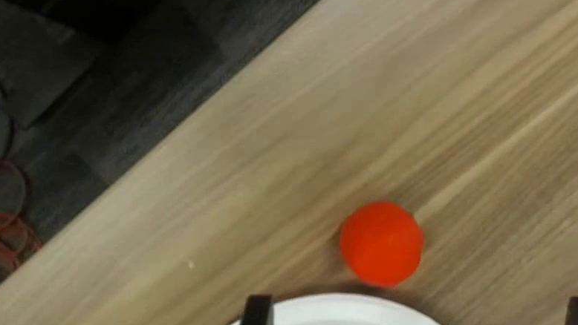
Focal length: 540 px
The red ball — how wide is it in reality? Answer: In reality, the red ball is 4.2 centimetres wide.
Please report the distance between the lens and the red ball. Answer: The red ball is at a depth of 27.5 centimetres.
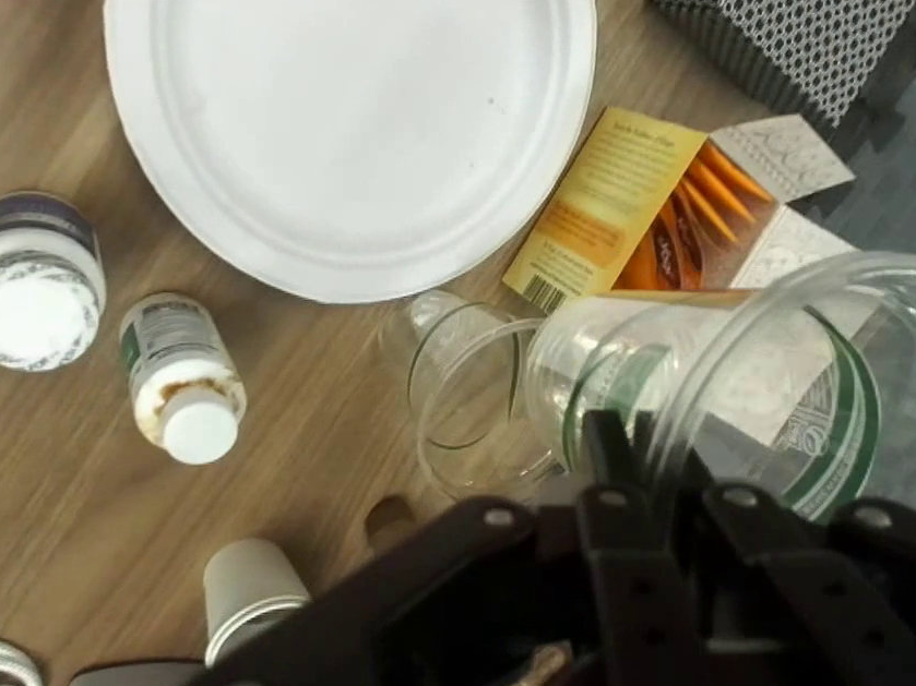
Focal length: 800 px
The white bottle at (183, 381) — how wide is it in reality? Answer: In reality, the white bottle at (183, 381) is 3.9 centimetres wide.
Please report the distance between the lens and the white bottle at (183, 381). Answer: The white bottle at (183, 381) is at a depth of 30.6 centimetres.
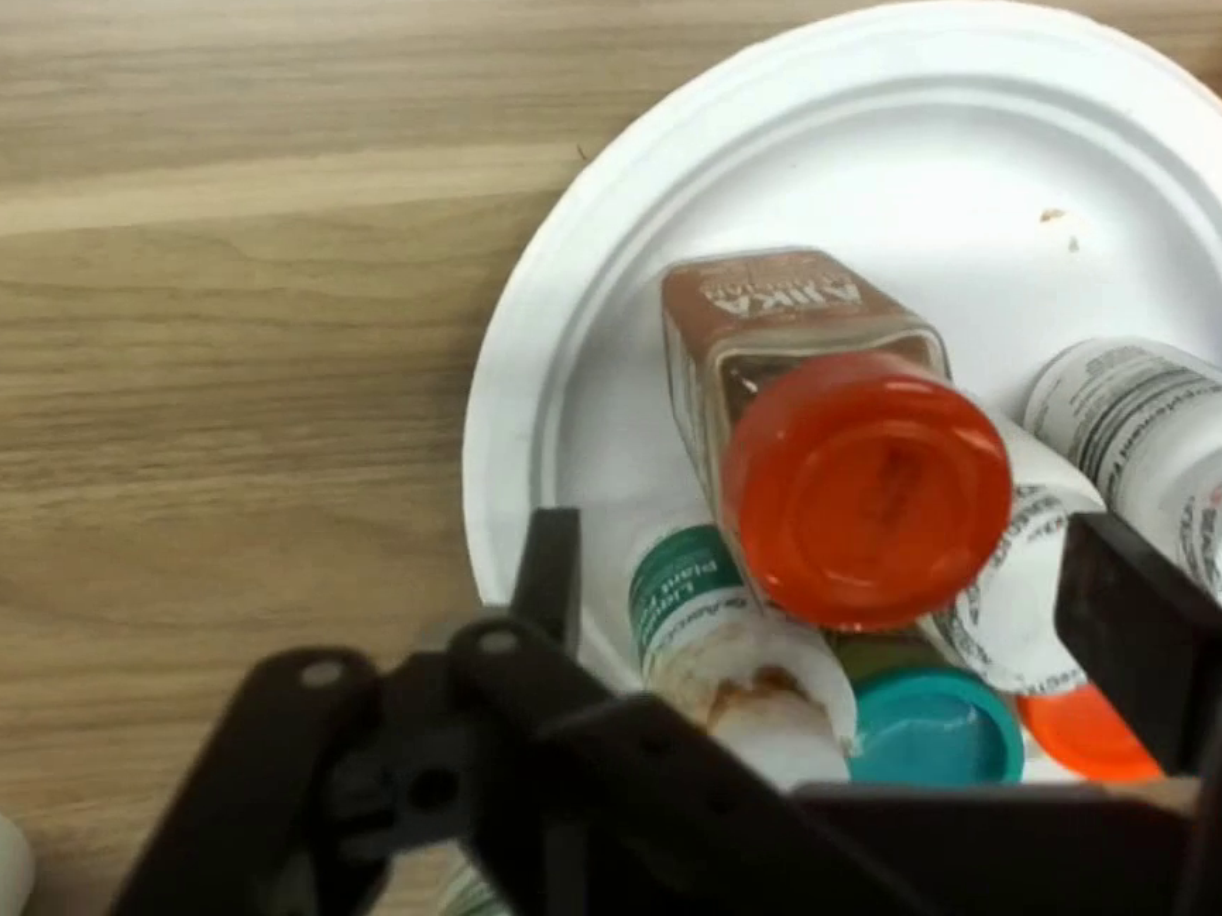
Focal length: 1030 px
The red lid at (862, 462) — how wide is it in reality? Answer: In reality, the red lid at (862, 462) is 4.4 centimetres wide.
Please report the distance between the lens and the red lid at (862, 462). Answer: The red lid at (862, 462) is at a depth of 15.5 centimetres.
